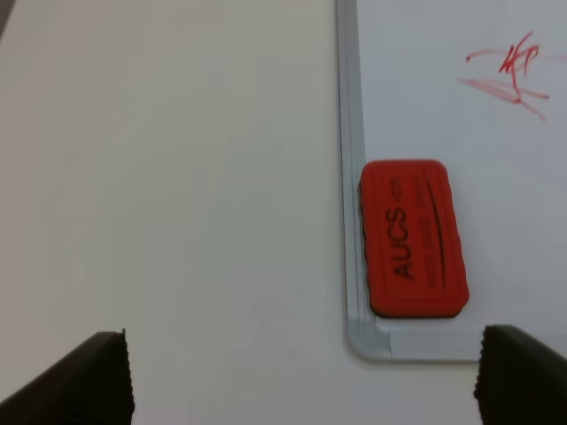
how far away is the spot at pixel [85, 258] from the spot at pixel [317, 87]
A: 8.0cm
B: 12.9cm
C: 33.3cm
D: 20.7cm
D: 20.7cm
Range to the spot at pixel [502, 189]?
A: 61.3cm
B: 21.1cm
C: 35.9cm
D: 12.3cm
C: 35.9cm
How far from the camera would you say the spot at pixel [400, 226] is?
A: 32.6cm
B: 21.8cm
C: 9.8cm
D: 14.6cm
A: 32.6cm
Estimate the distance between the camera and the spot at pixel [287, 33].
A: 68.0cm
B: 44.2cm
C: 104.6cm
B: 44.2cm
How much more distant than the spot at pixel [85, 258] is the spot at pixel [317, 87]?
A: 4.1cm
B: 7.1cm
B: 7.1cm
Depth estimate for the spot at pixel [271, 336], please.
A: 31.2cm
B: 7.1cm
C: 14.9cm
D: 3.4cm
A: 31.2cm
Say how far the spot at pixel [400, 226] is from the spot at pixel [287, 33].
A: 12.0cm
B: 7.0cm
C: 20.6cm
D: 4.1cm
C: 20.6cm
